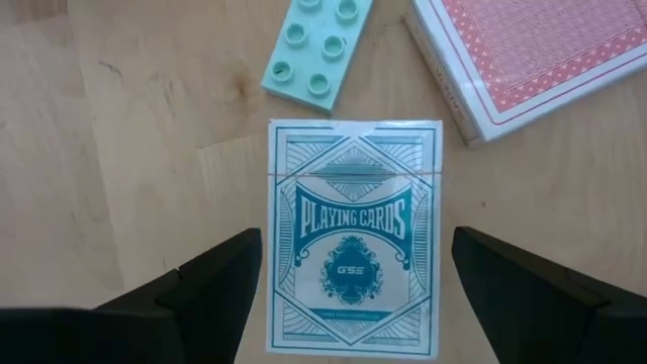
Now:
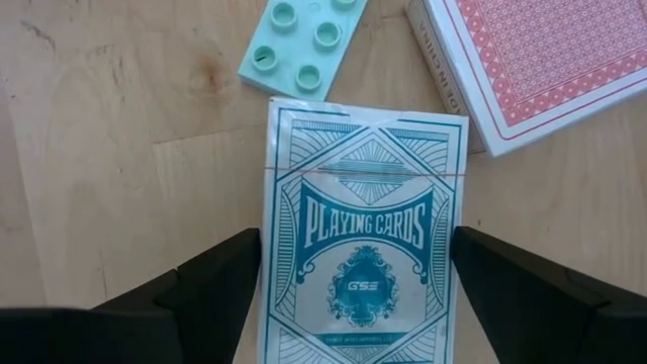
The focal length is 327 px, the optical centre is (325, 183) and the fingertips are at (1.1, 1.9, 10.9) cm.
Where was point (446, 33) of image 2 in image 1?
[436, 35]
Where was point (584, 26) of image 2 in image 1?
[571, 15]
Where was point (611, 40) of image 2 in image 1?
[598, 25]
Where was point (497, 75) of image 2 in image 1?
[486, 67]
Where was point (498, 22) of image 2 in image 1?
[485, 20]
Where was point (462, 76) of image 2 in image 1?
[453, 71]
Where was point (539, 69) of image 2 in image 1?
[527, 58]
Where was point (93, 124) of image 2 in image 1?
[152, 136]
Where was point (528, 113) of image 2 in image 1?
[518, 99]
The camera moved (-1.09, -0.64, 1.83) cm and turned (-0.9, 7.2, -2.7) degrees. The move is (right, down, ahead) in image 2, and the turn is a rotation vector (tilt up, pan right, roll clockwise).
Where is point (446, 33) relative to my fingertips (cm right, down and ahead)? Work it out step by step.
Match in image 1: (436, 35)
Lens distortion: small
Corrected for the turn = (436, 35) rotated by (0.9, -7.2, 2.7) degrees = (399, 38)
Shift in x = 399 - 446 = -47 px
Pixels from centre = 399 - 325 = 74 px
Depth = (focal length * move right - pixels from centre * move ahead) / shift = (327 * (-1.09) - 74 * 1.83) / (-47) = (-356.43 - 135.42) / (-47) = -491.85 / (-47) = 10.5 cm
Right of the camera = (x - centre x) * depth / focal length = (446 - 325) * 10.5 / 327 = 3.9 cm
Down from the camera = (y - centre y) * depth / focal length = (33 - 183) * 10.5 / 327 = -4.8 cm
From the fingertips = (right, down, depth) - fingertips = (3.9, -4.8, 10.5) - (1.1, 1.9, 10.9) = (2.8, -6.7, -0.4) cm
Between the fingers? no
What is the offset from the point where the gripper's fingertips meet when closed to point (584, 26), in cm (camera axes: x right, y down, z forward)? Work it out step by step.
Match in image 1: (571, 15)
Lens distortion: small
Corrected for the turn = (571, 15) rotated by (0.9, -7.2, 2.7) degrees = (520, 32)
Shift in x = 520 - 584 = -64 px
Pixels from centre = 520 - 325 = 195 px
Depth = (focal length * move right - pixels from centre * move ahead) / shift = (327 * (-1.09) - 195 * 1.83) / (-64) = (-356.43 - 356.85) / (-64) = -713.28 / (-64) = 11.1 cm
Right of the camera = (x - centre x) * depth / focal length = (584 - 325) * 11.1 / 327 = 8.8 cm
Down from the camera = (y - centre y) * depth / focal length = (26 - 183) * 11.1 / 327 = -5.3 cm
From the fingertips = (right, down, depth) - fingertips = (8.8, -5.3, 11.1) - (1.1, 1.9, 10.9) = (7.7, -7.2, 0.2) cm
Between the fingers? no
